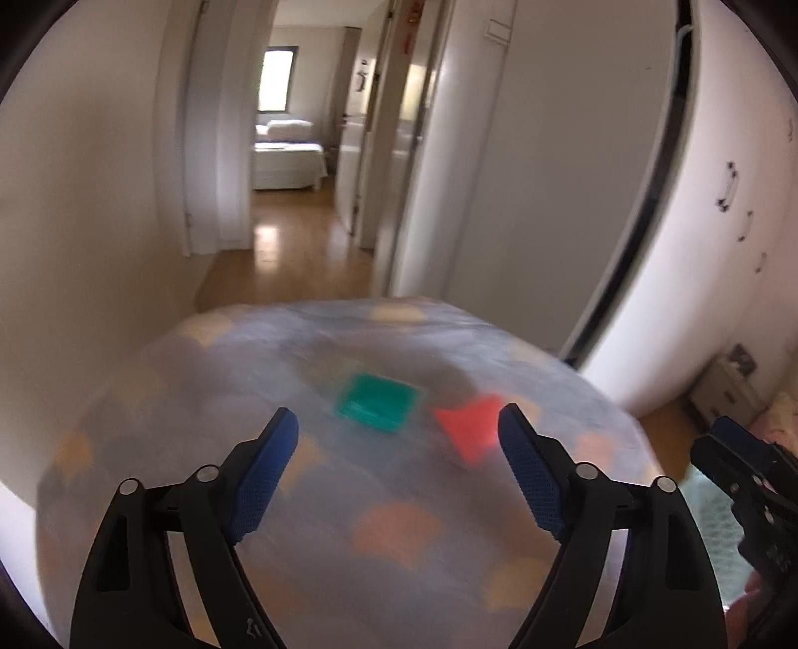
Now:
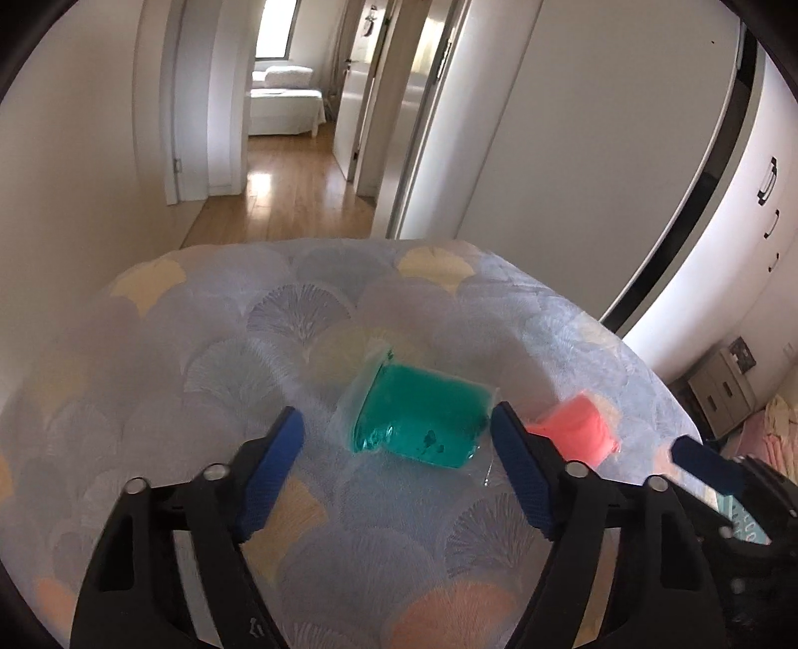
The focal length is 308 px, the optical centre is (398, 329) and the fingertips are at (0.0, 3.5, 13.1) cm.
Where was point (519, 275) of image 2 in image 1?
[462, 316]
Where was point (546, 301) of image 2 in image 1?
[482, 333]
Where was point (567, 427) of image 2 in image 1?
[488, 423]
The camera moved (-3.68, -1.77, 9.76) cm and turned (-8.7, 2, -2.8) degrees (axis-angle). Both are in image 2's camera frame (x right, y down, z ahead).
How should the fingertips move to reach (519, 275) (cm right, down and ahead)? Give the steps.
In image 1: (462, 316)
Lens distortion: too large to triangulate
Estimated depth ~ 23.6 cm
Right of the camera ~ 9.9 cm
Down from the camera ~ -4.5 cm
Offset = (right, down, depth) - fingertips = (9.9, -4.5, 23.6) - (0.0, 3.5, 13.1) = (9.9, -8.0, 10.5) cm
Between the fingers? no
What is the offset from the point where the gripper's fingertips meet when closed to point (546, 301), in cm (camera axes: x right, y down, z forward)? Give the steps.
In image 1: (482, 333)
Lens distortion: too large to triangulate
Estimated depth ~ 22.5 cm
Right of the camera ~ 11.8 cm
Down from the camera ~ -2.3 cm
Offset = (right, down, depth) - fingertips = (11.8, -2.3, 22.5) - (0.0, 3.5, 13.1) = (11.8, -5.8, 9.4) cm
Between the fingers? no
